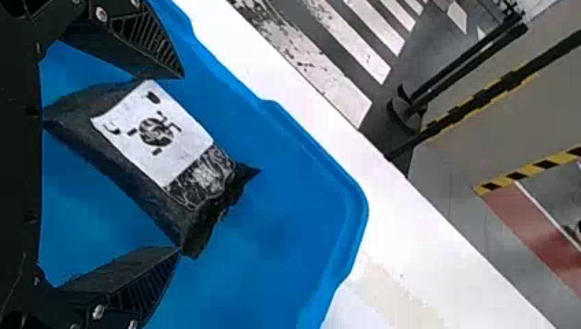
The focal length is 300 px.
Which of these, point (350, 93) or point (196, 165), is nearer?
point (196, 165)

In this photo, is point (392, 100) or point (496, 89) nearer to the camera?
point (496, 89)

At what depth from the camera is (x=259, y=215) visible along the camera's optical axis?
264 mm

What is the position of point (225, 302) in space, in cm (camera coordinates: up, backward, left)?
(-10.3, -21.8, 4.8)

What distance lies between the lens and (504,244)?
87.94 inches

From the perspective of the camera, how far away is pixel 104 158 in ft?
0.61

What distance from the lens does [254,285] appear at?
22.8 cm

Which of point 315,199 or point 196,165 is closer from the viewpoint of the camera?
point 196,165

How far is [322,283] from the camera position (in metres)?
0.19

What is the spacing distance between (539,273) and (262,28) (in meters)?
2.78

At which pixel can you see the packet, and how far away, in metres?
(147, 165), 0.192 metres

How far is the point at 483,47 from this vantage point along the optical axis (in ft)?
6.53

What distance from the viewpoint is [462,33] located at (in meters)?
5.31

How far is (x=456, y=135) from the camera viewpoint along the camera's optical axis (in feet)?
7.09

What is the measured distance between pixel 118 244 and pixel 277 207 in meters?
0.12

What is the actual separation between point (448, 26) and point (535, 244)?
3.91 m

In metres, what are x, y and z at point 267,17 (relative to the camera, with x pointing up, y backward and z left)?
(0.935, -1.885, 0.146)

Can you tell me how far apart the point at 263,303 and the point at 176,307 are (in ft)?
0.20
